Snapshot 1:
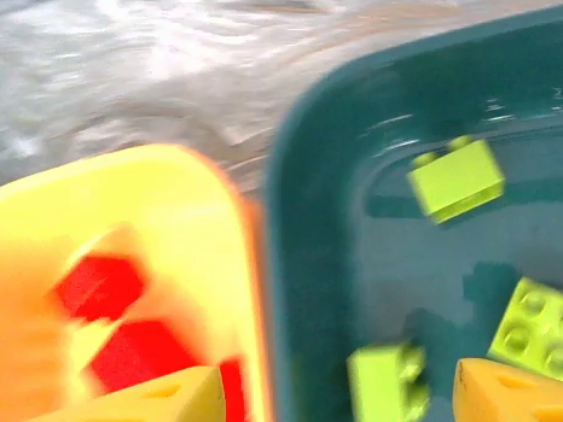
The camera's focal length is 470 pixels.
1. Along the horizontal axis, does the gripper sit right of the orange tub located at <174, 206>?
Yes
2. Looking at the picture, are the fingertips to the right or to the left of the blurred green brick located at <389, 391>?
left
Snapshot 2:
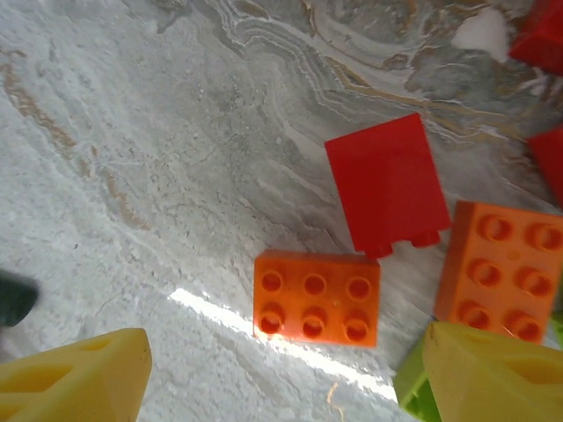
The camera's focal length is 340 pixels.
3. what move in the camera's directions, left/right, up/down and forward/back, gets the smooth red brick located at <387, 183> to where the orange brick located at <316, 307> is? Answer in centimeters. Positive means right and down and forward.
(-2.1, 4.6, 1.9)
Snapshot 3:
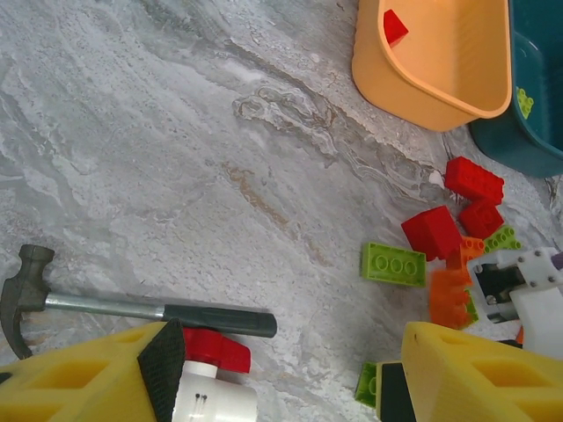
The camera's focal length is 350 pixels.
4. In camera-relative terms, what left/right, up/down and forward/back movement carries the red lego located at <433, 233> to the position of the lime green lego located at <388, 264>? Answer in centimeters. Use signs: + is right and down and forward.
(-4.1, 2.7, -0.2)
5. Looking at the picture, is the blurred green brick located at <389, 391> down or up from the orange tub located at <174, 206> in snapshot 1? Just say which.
down
